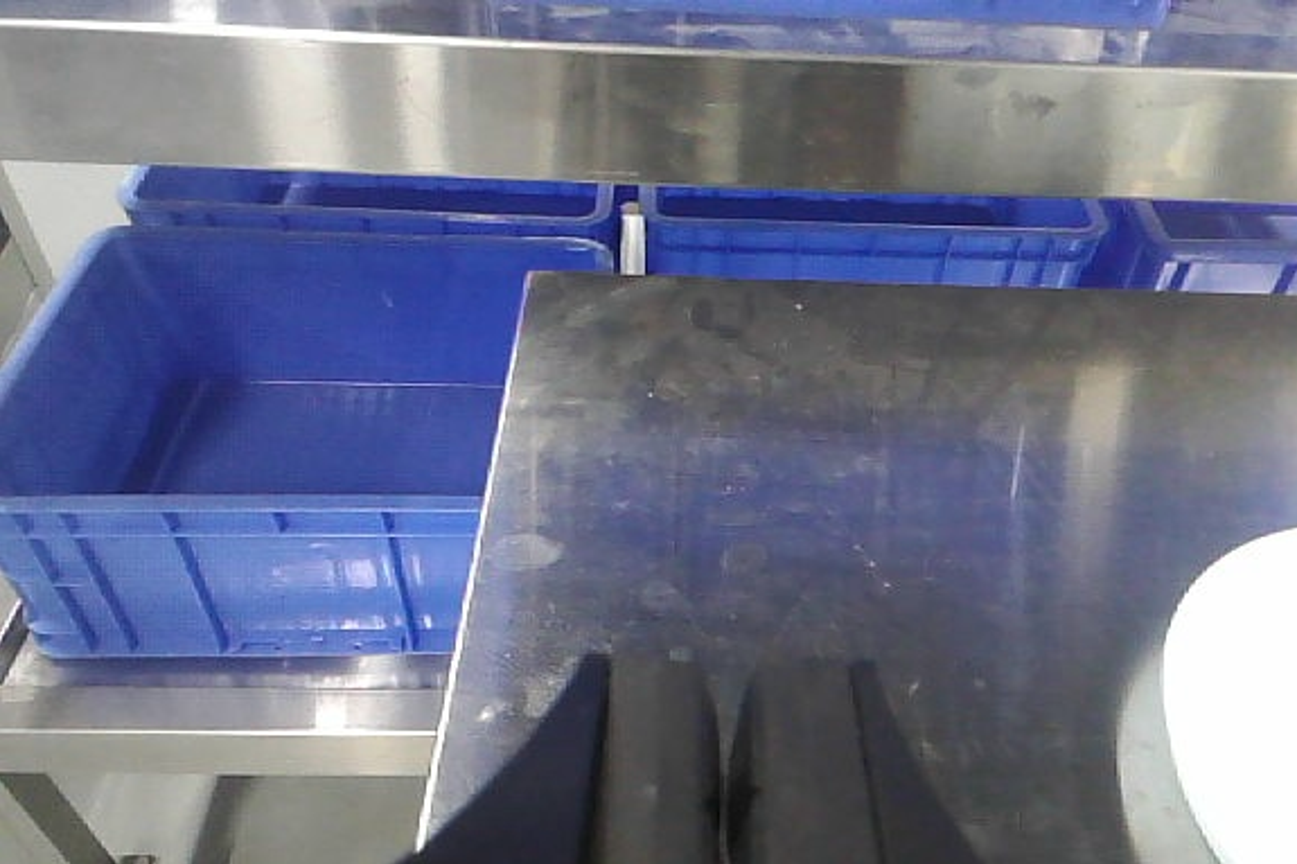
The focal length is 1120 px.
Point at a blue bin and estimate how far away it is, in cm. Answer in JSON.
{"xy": [161, 192], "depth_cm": 95.2}
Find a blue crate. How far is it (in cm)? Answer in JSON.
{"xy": [246, 418], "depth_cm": 97.8}
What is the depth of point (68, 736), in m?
0.768
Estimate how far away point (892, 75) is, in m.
0.427
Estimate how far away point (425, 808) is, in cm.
31.4
